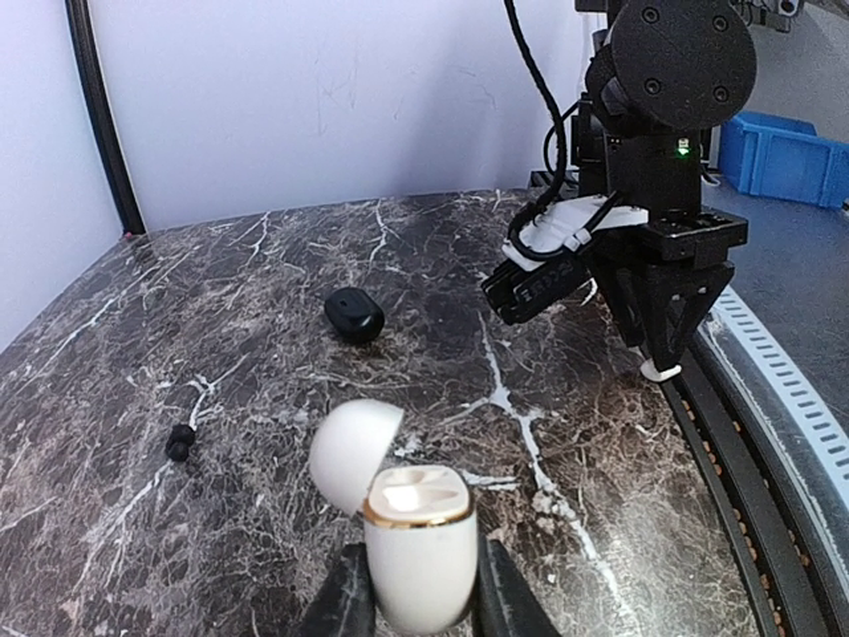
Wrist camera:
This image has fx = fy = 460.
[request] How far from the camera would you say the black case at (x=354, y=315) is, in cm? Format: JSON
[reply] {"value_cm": 35.2}
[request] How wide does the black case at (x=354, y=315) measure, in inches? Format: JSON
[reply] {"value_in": 1.5}
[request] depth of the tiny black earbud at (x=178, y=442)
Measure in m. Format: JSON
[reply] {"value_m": 0.272}
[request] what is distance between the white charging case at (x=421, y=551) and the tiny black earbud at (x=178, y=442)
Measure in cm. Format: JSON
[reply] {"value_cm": 25.9}
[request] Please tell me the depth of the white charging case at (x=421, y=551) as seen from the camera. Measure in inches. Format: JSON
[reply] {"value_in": 2.8}
